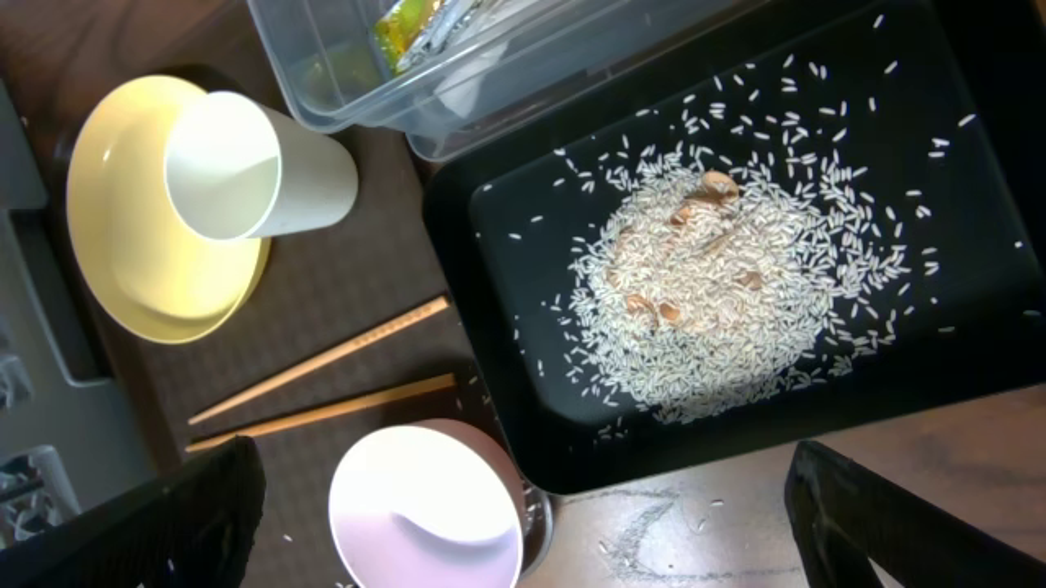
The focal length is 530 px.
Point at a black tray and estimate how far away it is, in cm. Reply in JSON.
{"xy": [968, 48], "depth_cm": 23.3}
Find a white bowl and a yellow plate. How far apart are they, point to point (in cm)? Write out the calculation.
White bowl: at (427, 487), depth ~ 33.9 cm
Yellow plate: at (172, 280), depth ~ 39.1 cm
Difference across the image ~ 24.0 cm
Depth difference = 39.1 - 33.9 = 5.2 cm
Straight-line distance = sqrt(difference across the image**2 + depth difference**2) = sqrt(24.0**2 + 5.2**2) = 24.6 cm
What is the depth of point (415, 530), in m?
0.343
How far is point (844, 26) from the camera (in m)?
0.249
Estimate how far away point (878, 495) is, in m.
0.073
